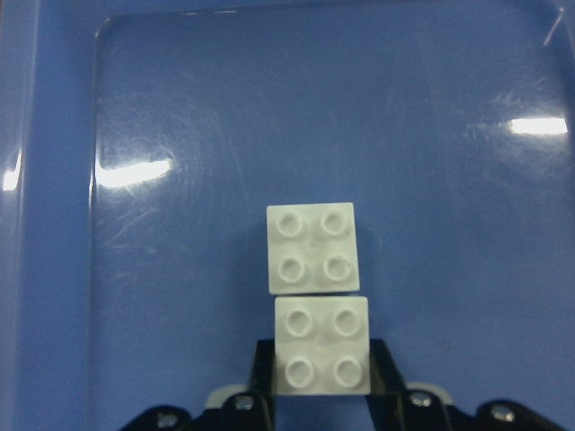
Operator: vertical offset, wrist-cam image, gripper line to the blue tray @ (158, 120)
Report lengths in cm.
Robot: up by 9.8cm
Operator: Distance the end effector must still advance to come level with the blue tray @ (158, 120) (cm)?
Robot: 2.8cm
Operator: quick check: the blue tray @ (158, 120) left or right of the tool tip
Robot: left
